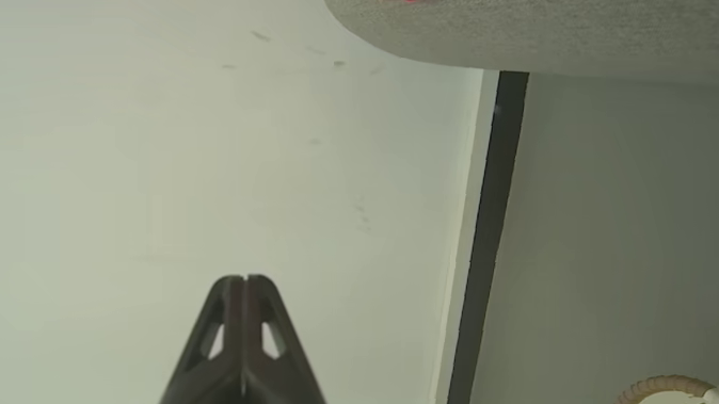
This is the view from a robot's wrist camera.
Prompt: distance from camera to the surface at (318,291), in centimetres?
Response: around 72 centimetres

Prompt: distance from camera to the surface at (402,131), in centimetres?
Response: around 68 centimetres

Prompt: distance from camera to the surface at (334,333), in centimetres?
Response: around 74 centimetres

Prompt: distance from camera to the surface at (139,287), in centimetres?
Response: around 63 centimetres

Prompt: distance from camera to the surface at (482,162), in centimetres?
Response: around 71 centimetres

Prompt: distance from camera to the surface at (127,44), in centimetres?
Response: around 55 centimetres

